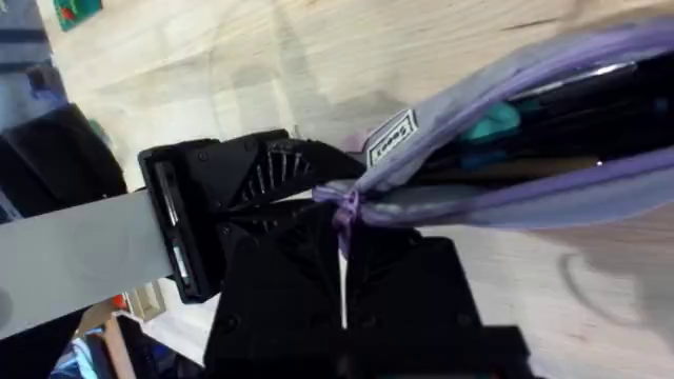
* **depth reading for the point at x=137, y=345 (metres):** 1.233
* **line length the point at x=546, y=288 to the point at x=222, y=208 (metres):** 0.228
* **depth to the point at x=405, y=41 (metres):** 0.283
